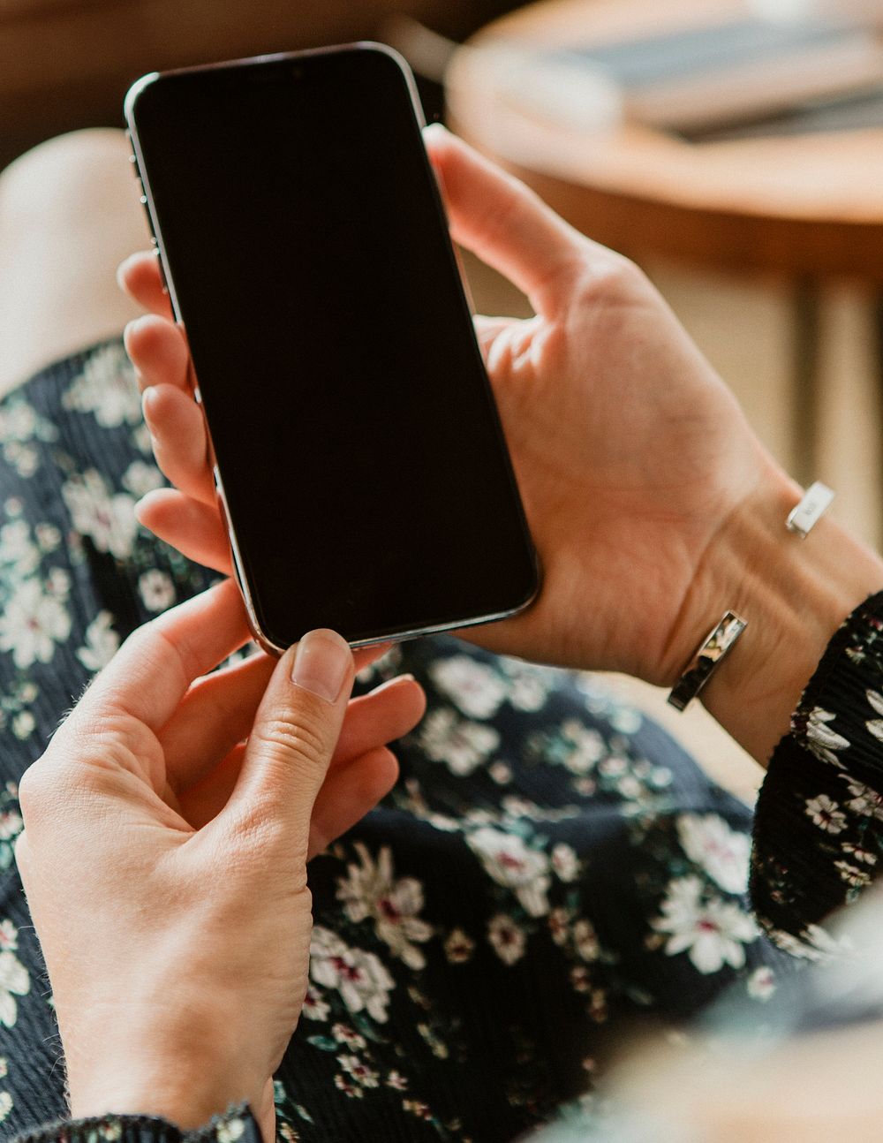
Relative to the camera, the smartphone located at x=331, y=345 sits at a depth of 40 cm.
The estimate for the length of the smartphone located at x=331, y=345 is 14 cm.
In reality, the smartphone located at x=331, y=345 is 7 cm wide.
